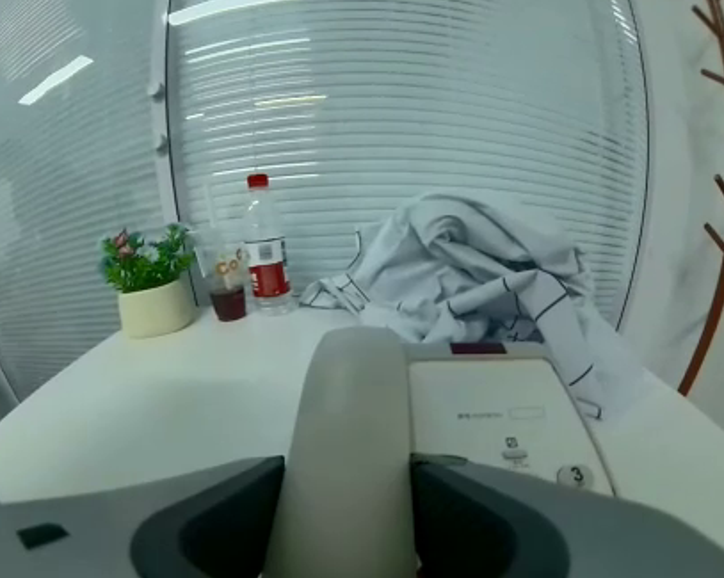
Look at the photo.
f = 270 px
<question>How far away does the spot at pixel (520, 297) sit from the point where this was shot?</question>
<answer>Somewhere near 9 in.</answer>
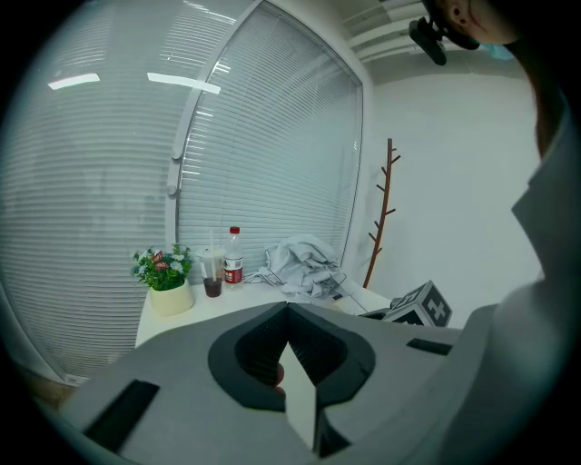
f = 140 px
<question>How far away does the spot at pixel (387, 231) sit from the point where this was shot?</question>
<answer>Somewhere near 40 in.</answer>
